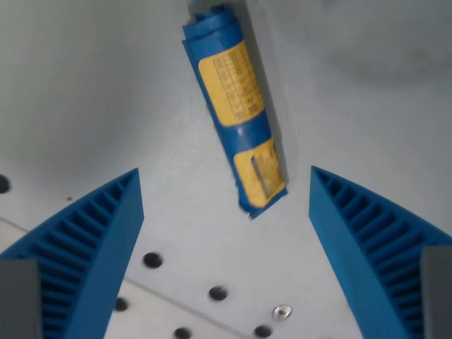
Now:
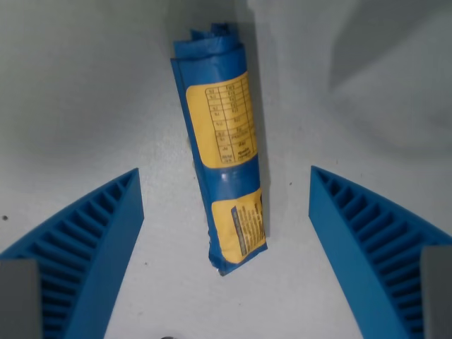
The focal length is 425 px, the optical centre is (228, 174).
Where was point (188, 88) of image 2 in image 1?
[199, 62]
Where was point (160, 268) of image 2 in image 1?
[201, 224]
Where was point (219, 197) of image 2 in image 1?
[239, 149]
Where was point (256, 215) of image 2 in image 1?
[272, 161]
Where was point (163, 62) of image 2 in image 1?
[177, 46]
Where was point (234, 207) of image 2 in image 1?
[253, 157]
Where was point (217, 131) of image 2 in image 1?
[228, 93]
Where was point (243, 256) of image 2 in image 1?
[267, 200]
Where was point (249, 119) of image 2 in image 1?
[253, 79]
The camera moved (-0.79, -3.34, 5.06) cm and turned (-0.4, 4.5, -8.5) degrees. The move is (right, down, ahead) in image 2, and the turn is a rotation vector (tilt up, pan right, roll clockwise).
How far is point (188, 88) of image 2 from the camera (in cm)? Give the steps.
In image 1: (199, 62)
Lens distortion: small
Corrected for the turn = (199, 62) rotated by (0.4, -4.5, 8.5) degrees = (183, 52)
Disparity in y = 52 − 88 = -36 px
Pixels from centre = 52 − 174 = -122 px
Depth = (focal length × move down − pixels from centre × move ahead) / disparity = (425 × (-3.34) − (-122) × 5.06) / (-36) = (-1419.5 − (-617.32)) / (-36) = -802.18 / (-36) = 22.3 cm
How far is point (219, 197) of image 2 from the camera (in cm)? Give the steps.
In image 1: (239, 149)
Lens distortion: small
Corrected for the turn = (239, 149) rotated by (0.4, -4.5, 8.5) degrees = (210, 145)
Disparity in y = 145 − 197 = -52 px
Pixels from centre = 145 − 174 = -29 px
Depth = (focal length × move down − pixels from centre × move ahead) / disparity = (425 × (-3.34) − (-29) × 5.06) / (-52) = (-1419.5 − (-146.74)) / (-52) = -1272.76 / (-52) = 24.5 cm
